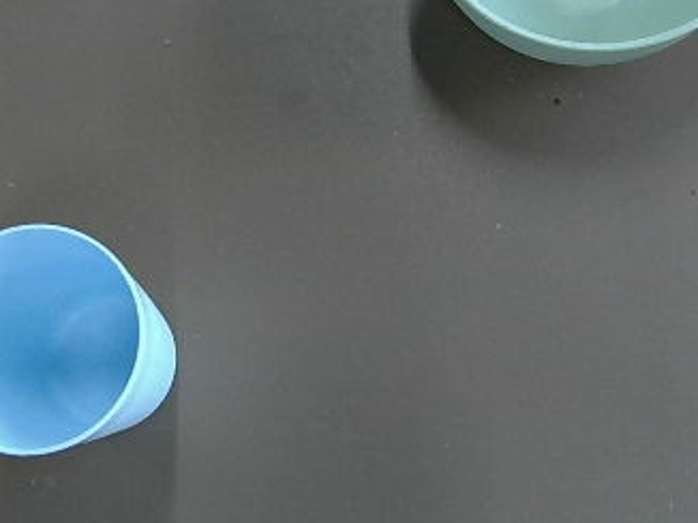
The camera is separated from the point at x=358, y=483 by 38.7 cm.
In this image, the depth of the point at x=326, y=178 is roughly 41.4 cm.
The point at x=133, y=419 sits 37.2 cm from the camera.
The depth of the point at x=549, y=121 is 41.1 cm.
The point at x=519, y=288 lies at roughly 39.8 cm from the camera.
